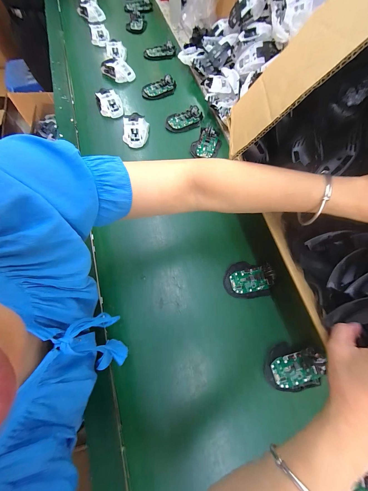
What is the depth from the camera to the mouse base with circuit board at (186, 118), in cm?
53.9
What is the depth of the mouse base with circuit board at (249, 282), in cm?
37.9
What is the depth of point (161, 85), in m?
0.575
